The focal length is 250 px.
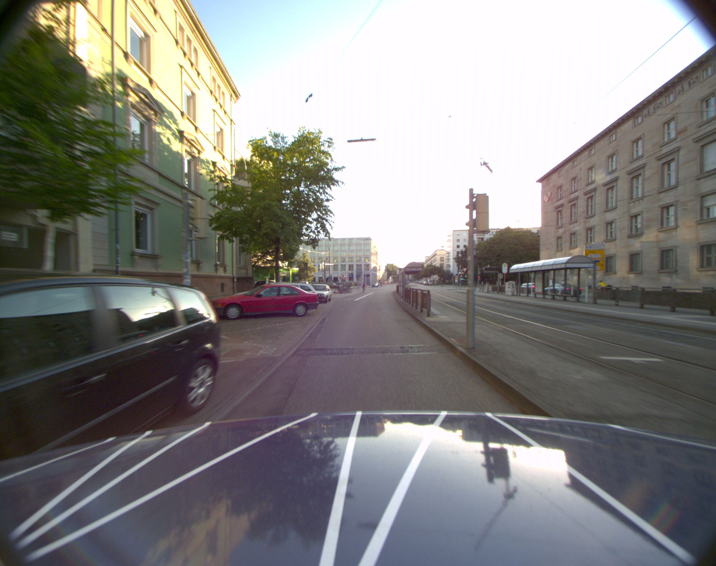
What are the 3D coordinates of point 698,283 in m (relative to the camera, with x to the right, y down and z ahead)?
(29.26, -0.19, 21.69)

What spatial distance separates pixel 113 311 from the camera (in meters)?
2.10

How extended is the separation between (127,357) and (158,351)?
22cm

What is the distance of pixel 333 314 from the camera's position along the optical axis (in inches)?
517

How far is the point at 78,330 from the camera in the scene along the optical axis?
179 cm

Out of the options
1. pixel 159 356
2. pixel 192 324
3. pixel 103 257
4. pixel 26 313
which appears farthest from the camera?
pixel 103 257

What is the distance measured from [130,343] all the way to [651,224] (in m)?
40.5

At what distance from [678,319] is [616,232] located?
2884cm

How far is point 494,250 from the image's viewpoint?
74643 mm

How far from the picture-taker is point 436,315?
1112 centimetres

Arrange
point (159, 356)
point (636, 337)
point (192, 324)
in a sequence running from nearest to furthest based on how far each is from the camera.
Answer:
point (159, 356), point (192, 324), point (636, 337)

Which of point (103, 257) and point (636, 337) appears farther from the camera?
point (103, 257)

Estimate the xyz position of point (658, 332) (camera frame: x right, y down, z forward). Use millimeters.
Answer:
(9646, 1497, 8112)

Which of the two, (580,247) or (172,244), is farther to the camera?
(580,247)

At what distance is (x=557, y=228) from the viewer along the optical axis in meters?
41.6

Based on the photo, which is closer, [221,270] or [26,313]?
[26,313]

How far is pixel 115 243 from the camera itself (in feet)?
29.9

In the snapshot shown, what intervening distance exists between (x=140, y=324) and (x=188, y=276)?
41.2ft

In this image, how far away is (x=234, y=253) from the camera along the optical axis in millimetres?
19303

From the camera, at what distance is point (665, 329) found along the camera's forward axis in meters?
8.20

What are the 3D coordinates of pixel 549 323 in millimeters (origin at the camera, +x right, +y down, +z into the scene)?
(7380, 1465, 9756)

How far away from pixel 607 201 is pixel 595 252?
23.0 feet

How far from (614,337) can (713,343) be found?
2.00m
